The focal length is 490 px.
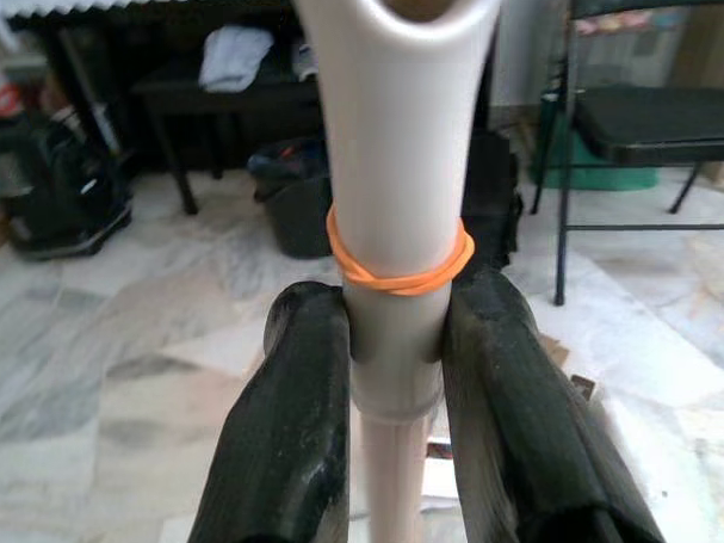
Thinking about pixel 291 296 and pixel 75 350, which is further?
pixel 75 350

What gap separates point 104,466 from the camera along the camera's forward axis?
0.889 m

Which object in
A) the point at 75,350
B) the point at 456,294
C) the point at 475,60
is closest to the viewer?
the point at 475,60

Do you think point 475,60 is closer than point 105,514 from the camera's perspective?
Yes

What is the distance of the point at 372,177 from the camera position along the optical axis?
0.066 meters

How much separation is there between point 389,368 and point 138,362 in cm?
112.0

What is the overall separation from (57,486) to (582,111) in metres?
1.252

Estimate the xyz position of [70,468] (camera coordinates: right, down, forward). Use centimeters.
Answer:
(-53.6, 36.3, 89.2)

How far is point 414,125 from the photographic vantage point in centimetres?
6.2

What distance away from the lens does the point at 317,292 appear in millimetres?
87

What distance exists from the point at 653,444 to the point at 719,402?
0.561 feet

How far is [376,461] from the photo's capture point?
117 millimetres

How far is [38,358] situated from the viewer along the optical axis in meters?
1.112

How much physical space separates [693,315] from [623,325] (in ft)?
0.514

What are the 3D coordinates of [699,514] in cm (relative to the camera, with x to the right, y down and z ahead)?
(52.2, 37.6, 75.2)

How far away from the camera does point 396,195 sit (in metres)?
0.067

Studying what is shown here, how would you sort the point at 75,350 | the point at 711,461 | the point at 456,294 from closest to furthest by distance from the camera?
1. the point at 456,294
2. the point at 711,461
3. the point at 75,350

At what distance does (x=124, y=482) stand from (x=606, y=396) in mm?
896

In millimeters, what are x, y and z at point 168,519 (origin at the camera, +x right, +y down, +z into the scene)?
(-323, 415, 811)

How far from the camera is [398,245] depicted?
71 millimetres

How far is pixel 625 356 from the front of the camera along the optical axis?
0.983 meters

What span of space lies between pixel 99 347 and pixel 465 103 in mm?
1244

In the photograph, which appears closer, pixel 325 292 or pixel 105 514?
pixel 325 292
